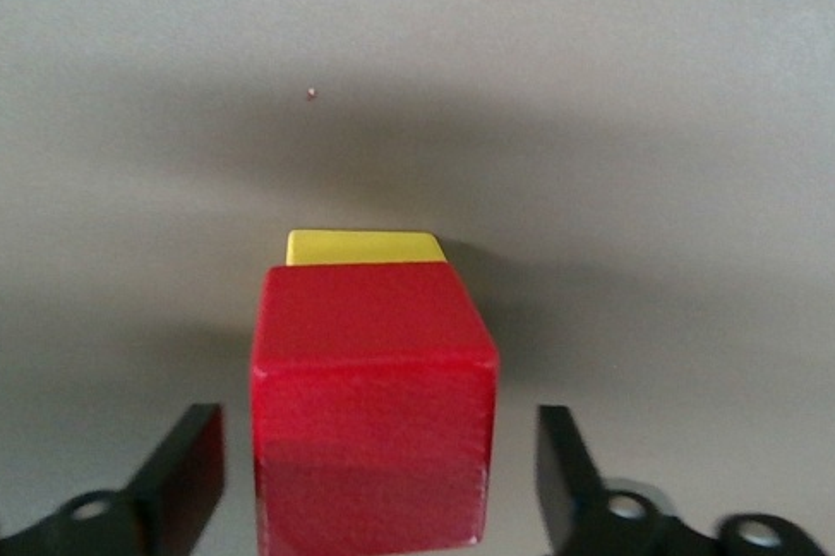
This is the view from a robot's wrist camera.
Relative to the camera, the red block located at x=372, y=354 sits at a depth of 143 mm.
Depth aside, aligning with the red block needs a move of 0 mm to the left and 27 mm up.
